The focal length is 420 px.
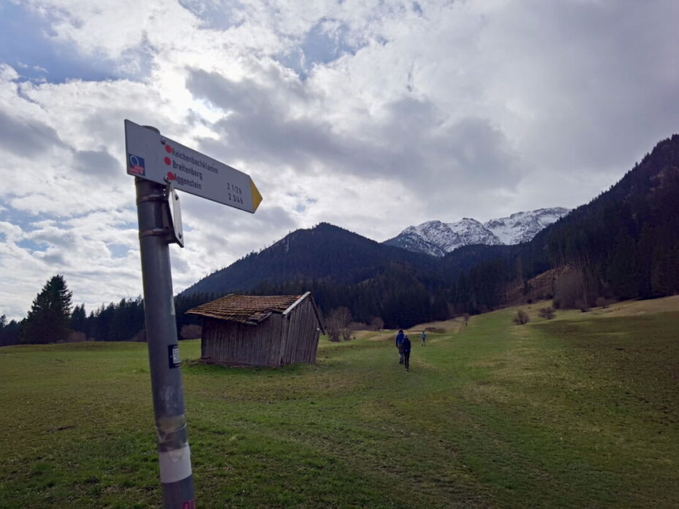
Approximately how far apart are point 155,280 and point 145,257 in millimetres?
186

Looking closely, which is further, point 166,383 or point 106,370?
point 106,370

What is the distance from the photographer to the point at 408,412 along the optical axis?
1570 cm

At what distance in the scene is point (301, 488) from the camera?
7792 mm

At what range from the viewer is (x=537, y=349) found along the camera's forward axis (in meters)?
32.0

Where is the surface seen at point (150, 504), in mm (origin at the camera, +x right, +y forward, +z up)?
(-3155, 6886, -4158)

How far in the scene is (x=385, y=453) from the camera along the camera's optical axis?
34.6 ft

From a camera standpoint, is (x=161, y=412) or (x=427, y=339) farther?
(x=427, y=339)

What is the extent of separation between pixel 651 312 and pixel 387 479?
59058mm

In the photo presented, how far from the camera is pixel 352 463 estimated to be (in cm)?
946

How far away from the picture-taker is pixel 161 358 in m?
3.00

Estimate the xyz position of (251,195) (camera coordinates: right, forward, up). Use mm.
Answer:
(-940, 4416, 621)

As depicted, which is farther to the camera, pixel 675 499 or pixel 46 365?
pixel 46 365

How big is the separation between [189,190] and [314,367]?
83.9ft

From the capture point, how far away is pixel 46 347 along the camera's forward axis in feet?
170

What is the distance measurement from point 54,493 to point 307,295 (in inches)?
939

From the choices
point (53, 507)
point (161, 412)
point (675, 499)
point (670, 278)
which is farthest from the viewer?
point (670, 278)

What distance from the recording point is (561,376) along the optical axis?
902 inches

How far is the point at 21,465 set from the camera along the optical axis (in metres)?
8.60

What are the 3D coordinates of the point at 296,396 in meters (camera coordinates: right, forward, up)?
(-1.94, 18.52, -6.30)

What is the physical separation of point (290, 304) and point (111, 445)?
18.9 meters

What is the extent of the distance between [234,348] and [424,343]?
26763mm

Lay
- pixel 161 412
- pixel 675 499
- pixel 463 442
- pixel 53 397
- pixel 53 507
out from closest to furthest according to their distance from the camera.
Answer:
pixel 161 412 → pixel 53 507 → pixel 675 499 → pixel 463 442 → pixel 53 397
